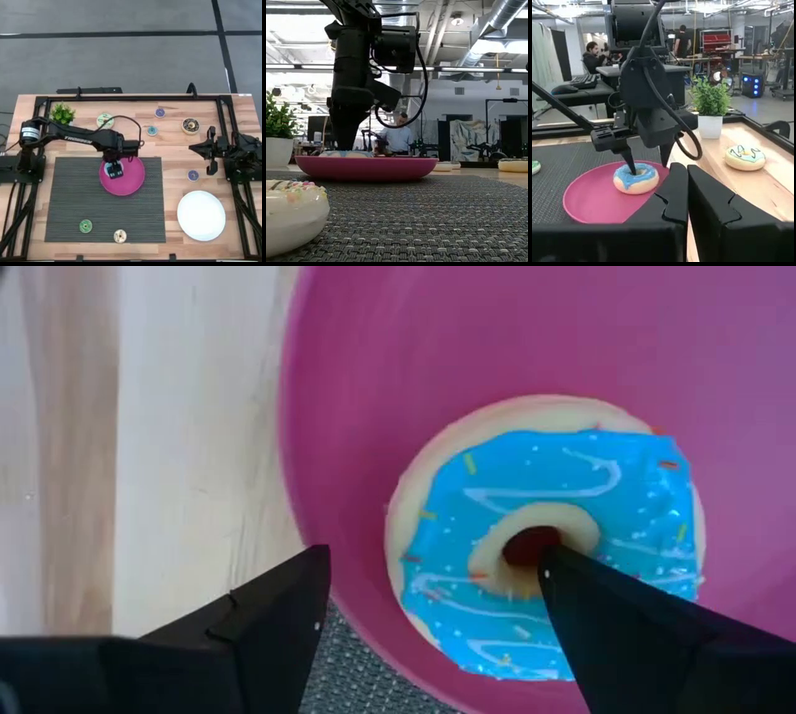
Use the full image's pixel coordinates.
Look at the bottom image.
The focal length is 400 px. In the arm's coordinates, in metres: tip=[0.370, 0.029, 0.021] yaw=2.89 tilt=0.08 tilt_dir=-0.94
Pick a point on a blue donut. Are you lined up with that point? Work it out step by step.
Blue donut: at (546, 535)
Where the gripper would land: (438, 564)
Error right in the picture ≈ 0.029 m
Error up in the picture ≈ 0.008 m
Picture right, in the arm's axes = (cos(yaw), sin(yaw)) = (cos(2.89), sin(2.89)) = (-0.969, 0.249)
Picture up, in the arm's axes = (-sin(yaw), cos(yaw)) = (-0.249, -0.969)
Move = error right × picture right + error up × picture up = 0.029 × (-0.969, 0.249) + 0.008 × (-0.249, -0.969) = (-0.030, -0.001) m
Target = tip + move = (0.370, 0.029) + (-0.030, -0.001) = (0.340, 0.028) m
Length of the move = √((-0.030)² + (-0.001)²) = 0.030 m
Lined up (within 0.02 m)? 0.030 ≥ 0.02, so no
